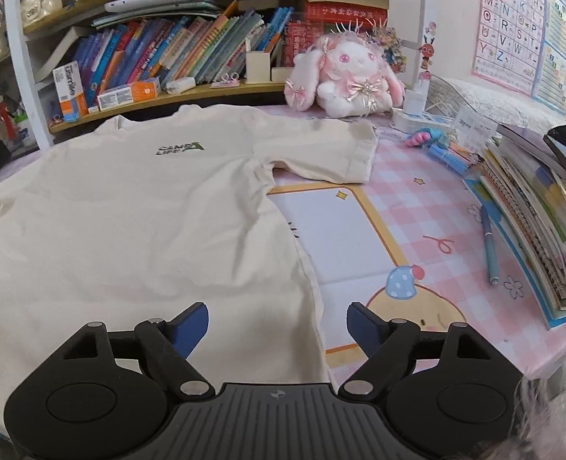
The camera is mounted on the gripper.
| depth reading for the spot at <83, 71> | 47 cm. |
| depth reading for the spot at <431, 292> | 22 cm. |
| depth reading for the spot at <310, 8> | 49 cm. |
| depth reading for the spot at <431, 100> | 71 cm. |
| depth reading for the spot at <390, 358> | 7 cm. |
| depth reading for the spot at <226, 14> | 48 cm. |
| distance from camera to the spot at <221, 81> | 57 cm. |
